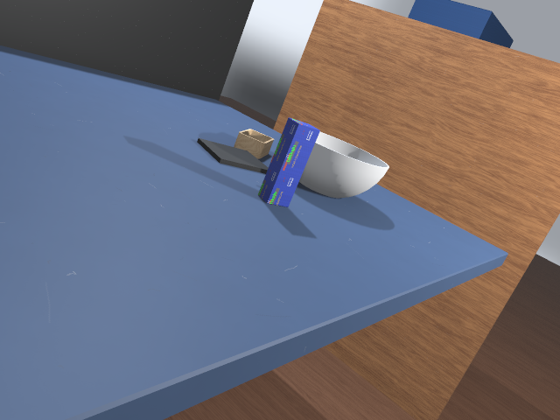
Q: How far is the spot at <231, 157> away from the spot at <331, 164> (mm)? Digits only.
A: 158
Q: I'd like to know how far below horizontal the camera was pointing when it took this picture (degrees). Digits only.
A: 16
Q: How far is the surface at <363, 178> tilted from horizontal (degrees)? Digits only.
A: 72
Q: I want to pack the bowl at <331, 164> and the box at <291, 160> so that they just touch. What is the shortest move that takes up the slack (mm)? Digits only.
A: 93
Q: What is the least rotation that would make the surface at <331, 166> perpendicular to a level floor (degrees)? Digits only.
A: 18
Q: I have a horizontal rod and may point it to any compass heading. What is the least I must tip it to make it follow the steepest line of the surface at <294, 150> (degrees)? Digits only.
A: 90
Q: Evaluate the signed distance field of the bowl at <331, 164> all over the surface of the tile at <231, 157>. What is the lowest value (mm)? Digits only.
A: 33
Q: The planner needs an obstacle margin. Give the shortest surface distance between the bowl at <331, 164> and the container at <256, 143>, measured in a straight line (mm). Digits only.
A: 39
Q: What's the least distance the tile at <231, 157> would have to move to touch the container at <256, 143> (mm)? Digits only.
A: 6
